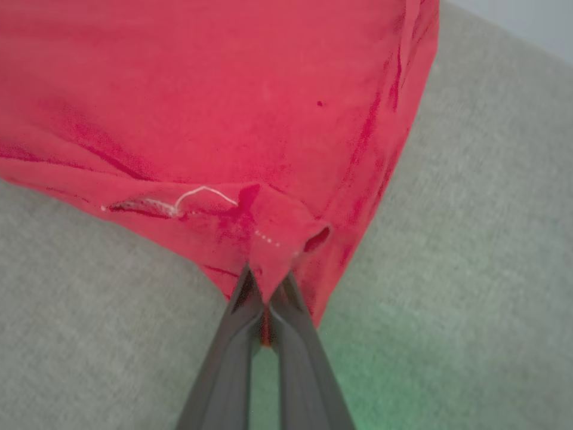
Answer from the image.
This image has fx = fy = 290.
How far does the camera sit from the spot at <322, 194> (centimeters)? Approximately 11.7 cm
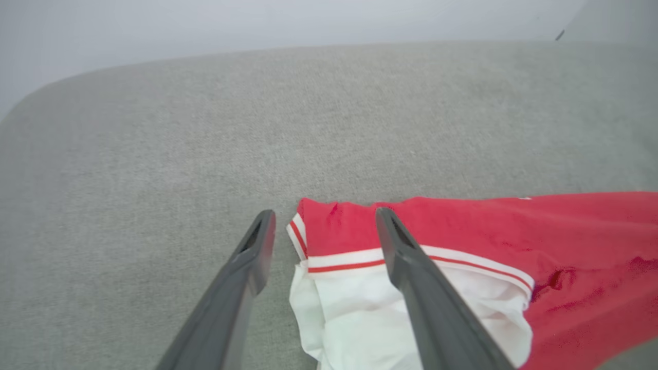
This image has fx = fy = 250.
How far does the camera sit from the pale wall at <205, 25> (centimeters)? Approximately 38.6 cm
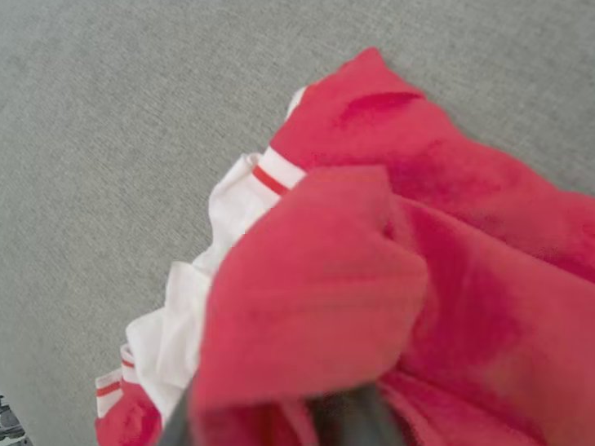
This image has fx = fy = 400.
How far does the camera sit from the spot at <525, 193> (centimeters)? Approximately 11.3 cm
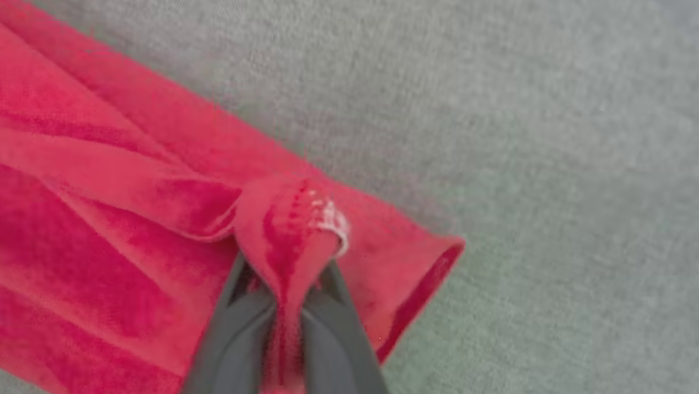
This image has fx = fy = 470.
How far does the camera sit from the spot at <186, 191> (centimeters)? Approximately 12.9 cm
